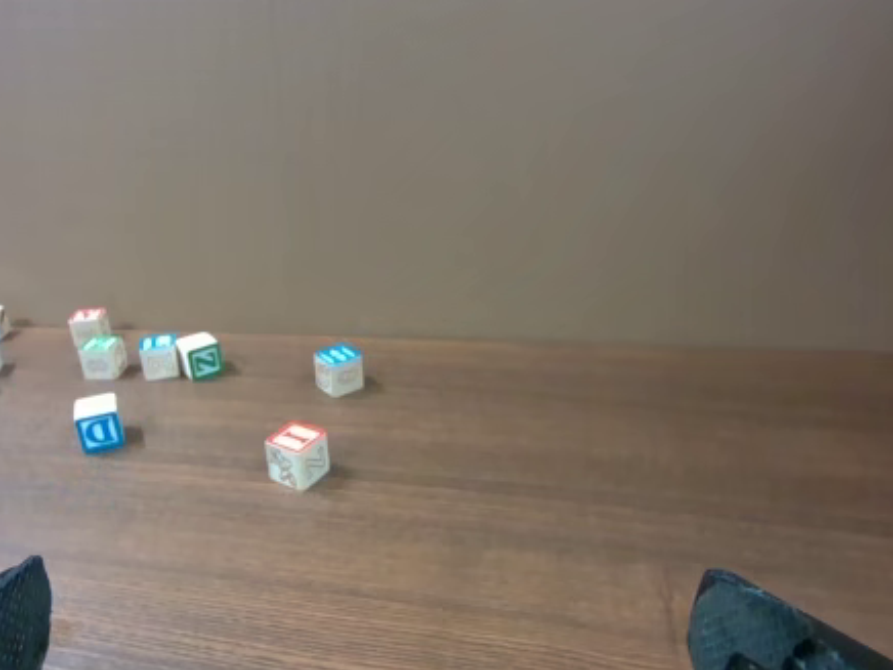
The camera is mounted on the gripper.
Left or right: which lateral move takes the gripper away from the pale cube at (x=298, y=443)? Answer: right
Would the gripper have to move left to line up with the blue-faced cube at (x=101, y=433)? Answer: Yes.
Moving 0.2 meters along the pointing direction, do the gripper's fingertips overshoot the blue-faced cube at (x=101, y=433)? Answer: No.
